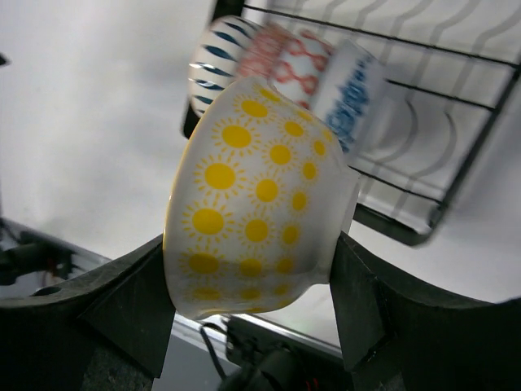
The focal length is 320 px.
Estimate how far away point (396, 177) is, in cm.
32.3
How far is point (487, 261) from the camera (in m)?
0.302
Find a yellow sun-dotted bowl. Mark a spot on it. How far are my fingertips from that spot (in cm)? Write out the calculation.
Where the fingertips would meet: pixel (255, 233), depth ≈ 14.9 cm
Yellow sun-dotted bowl: pixel (264, 191), depth ≈ 11.4 cm
Forward = object depth − fingertip depth = 11.4 − 14.9 = -3.5 cm
Right of the fingertips ≈ 0.5 cm
Down from the fingertips ≈ -1.9 cm
Distance = √(forward² + right² + down²) = √((-3.5)² + 0.5² + (-1.9)²) = 4.0 cm
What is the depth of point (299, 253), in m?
0.123
